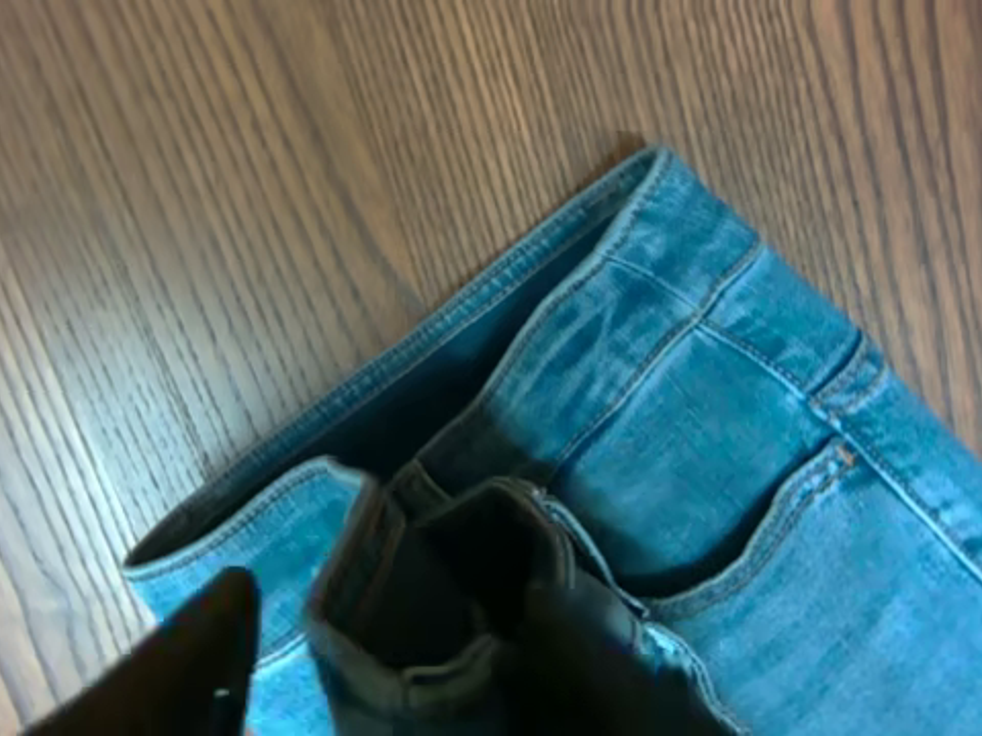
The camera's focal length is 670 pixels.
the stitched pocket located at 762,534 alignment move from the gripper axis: right 11.5 centimeters, down 6.5 centimeters
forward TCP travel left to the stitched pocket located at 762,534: 9.2 centimeters
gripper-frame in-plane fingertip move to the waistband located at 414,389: right 0.6 centimeters, down 2.5 centimeters
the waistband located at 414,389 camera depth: 20.8 centimeters
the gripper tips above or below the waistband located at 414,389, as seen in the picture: below
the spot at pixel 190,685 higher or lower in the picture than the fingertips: lower
